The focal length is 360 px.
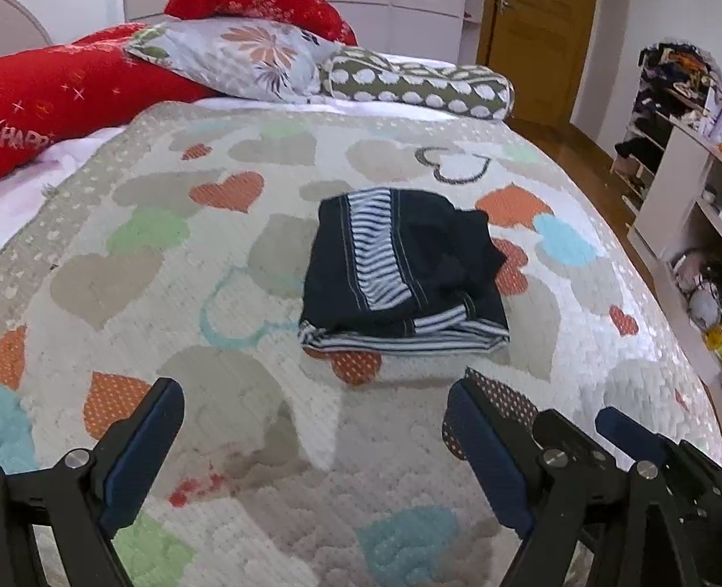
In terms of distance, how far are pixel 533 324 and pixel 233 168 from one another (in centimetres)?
39.6

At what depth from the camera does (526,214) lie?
16.40 inches

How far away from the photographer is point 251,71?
1.961 ft

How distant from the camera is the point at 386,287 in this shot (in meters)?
0.255

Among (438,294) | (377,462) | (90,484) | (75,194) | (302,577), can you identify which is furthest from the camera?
(75,194)

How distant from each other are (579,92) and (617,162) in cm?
108.2

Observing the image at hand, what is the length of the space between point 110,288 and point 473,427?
316mm

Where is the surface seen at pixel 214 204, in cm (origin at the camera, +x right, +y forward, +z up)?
(-16.3, 37.6, 10.1)

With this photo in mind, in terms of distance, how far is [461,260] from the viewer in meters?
0.270

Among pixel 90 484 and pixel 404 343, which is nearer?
pixel 90 484

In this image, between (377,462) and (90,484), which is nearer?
(90,484)

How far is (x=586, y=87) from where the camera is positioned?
2230 mm

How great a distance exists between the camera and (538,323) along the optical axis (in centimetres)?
29.7

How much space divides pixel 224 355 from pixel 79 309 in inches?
6.01

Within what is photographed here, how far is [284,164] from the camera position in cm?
44.9

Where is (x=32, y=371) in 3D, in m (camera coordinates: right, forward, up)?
(-0.259, 0.196, -0.067)

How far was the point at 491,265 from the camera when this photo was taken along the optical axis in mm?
290

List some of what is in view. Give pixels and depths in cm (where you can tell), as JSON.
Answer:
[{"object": "wooden door", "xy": [538, 3]}, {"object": "dotted bolster", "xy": [420, 85], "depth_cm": 65.5}, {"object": "dark navy pants", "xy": [402, 268], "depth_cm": 26.3}, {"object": "heart-patterned quilt", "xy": [178, 262], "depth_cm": 30.6}, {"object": "floral pillow", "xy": [237, 56], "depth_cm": 58.0}]
